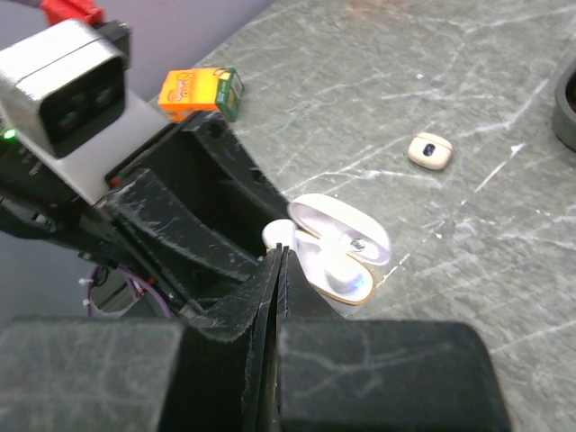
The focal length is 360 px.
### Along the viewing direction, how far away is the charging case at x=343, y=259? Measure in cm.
It's about 16.2 cm away.

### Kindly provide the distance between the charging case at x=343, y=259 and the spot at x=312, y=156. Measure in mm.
Around 376 mm, point to point.

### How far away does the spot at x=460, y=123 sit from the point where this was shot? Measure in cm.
The spot at x=460, y=123 sits about 49.4 cm away.

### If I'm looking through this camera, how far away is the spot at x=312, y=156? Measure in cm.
Around 52.3 cm.

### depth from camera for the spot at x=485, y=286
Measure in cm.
About 40.7 cm.

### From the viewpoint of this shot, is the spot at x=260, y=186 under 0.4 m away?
Yep.

